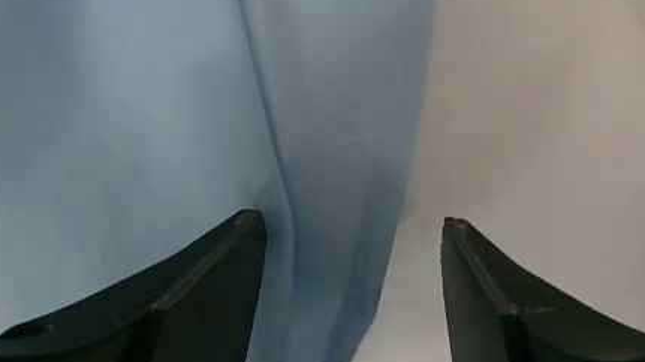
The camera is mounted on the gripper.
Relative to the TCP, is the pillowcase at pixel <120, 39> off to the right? No
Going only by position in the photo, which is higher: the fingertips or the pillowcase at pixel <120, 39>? The pillowcase at pixel <120, 39>
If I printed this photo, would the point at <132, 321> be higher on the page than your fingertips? No
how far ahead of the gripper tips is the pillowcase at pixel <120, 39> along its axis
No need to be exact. Roughly 45 mm
